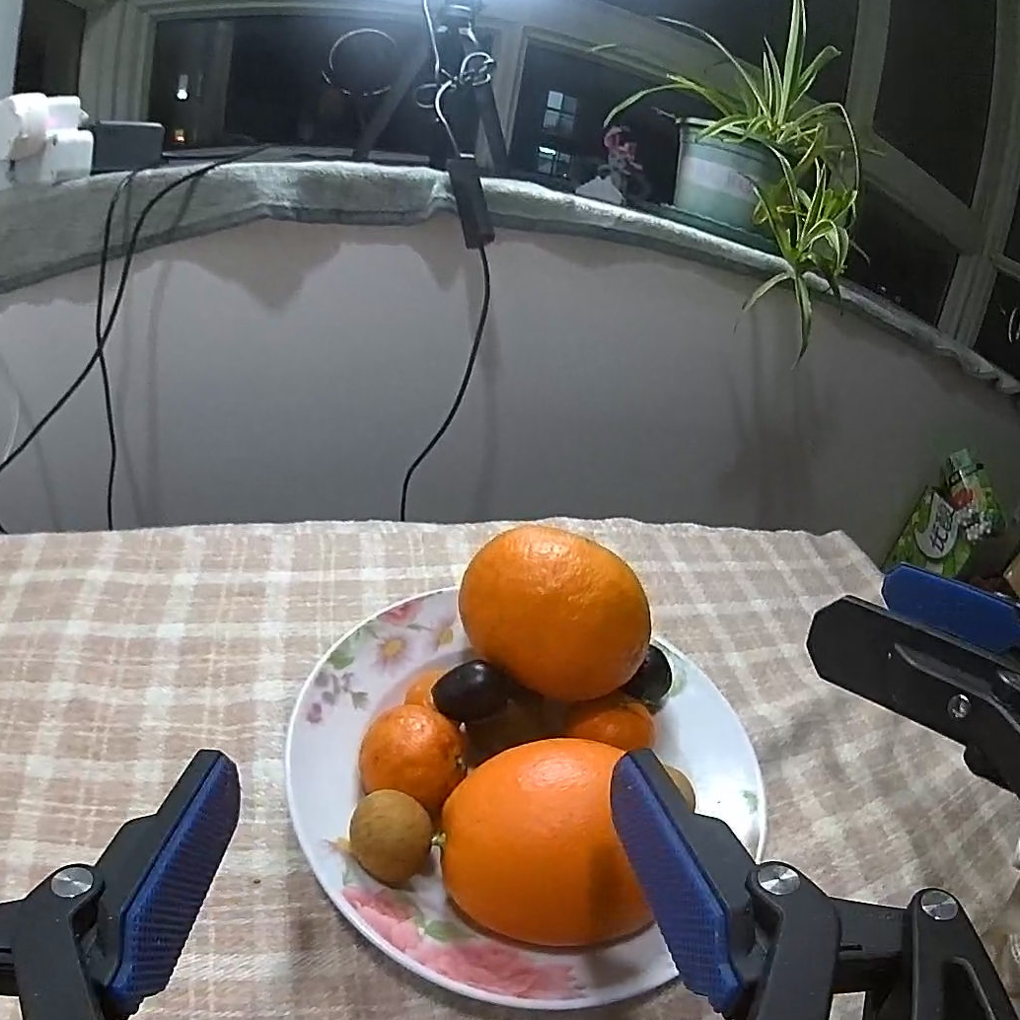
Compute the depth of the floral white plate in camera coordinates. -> 25.0 centimeters.
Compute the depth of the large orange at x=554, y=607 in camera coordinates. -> 19.6 centimeters.
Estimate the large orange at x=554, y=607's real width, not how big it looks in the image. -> 7.2 centimeters.
